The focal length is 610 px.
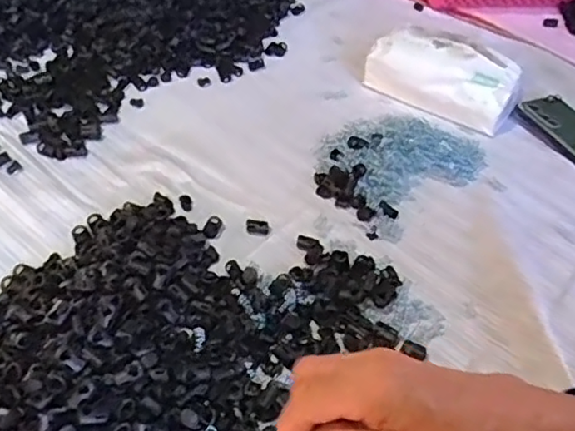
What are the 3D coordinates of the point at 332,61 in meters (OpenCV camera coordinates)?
(0.055, -0.188, 0.735)

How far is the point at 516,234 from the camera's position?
556 millimetres

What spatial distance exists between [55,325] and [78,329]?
0.016 metres

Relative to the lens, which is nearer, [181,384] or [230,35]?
[181,384]

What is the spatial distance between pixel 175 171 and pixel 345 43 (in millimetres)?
309

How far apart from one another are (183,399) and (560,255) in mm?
353

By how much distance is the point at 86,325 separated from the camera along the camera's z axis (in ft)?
1.447

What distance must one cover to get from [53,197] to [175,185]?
0.363 ft

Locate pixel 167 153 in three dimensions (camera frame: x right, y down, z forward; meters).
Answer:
(-0.121, -0.063, 0.619)

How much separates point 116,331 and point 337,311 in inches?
6.50

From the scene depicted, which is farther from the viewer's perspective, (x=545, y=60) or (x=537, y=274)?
(x=545, y=60)

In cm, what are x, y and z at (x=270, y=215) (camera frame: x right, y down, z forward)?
(-1.5, 0.0, 56.1)

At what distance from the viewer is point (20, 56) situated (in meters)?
0.731

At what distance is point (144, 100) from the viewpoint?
2.227ft

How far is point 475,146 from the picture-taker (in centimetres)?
63.5

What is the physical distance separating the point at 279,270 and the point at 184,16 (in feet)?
1.258

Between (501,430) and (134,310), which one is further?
(134,310)

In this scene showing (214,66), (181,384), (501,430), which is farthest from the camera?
(214,66)

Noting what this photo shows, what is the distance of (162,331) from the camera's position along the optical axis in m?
0.457

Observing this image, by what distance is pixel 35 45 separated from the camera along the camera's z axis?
2.433 ft

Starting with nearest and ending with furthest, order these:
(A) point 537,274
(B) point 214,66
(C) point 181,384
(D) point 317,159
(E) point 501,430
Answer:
(E) point 501,430 → (C) point 181,384 → (A) point 537,274 → (D) point 317,159 → (B) point 214,66

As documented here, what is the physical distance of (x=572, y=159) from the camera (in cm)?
62.0

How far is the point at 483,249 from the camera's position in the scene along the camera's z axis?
542 mm
